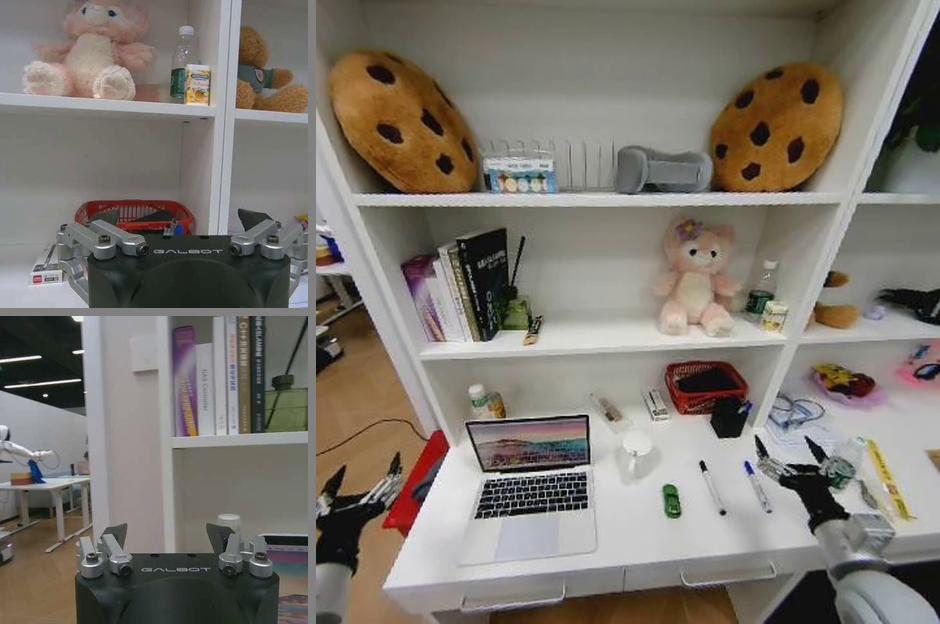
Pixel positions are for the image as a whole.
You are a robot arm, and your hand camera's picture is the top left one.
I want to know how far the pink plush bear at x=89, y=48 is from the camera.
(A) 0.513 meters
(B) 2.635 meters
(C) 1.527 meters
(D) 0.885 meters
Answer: A
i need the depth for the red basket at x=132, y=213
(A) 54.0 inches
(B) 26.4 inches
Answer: B
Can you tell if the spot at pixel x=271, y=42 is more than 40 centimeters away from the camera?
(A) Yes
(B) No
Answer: A
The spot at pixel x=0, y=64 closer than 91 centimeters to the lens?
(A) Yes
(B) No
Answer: A
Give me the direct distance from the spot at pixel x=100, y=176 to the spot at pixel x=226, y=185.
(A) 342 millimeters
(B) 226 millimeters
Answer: A
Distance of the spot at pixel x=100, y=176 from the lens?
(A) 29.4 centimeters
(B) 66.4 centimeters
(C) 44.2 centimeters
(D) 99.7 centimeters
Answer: B
